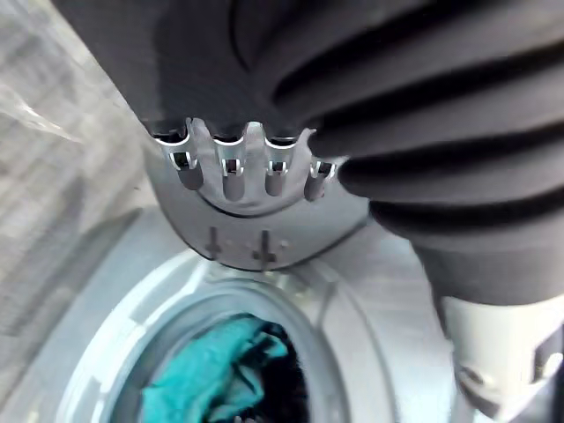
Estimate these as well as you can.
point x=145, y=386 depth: 36.9 centimeters
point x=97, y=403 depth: 37.4 centimeters
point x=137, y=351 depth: 39.3 centimeters
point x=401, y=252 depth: 24.7 centimeters
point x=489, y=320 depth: 9.2 centimeters
